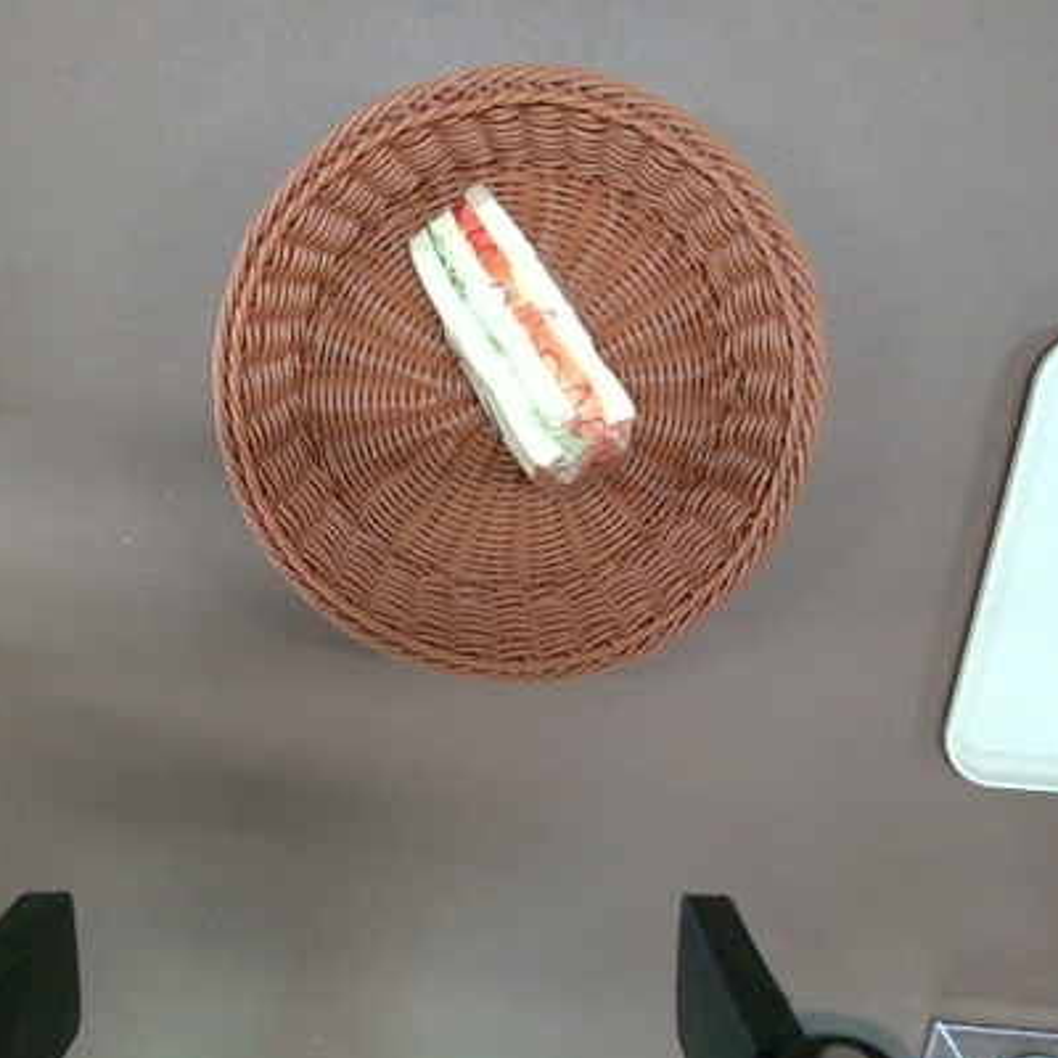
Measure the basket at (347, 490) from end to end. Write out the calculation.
Physical span ~ 29.1 cm
Opposite edges: (518, 67), (518, 681)
Span in the image = 681 - 67 = 614 px
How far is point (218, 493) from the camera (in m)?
0.568
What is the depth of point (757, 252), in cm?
47.4
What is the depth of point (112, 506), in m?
0.572
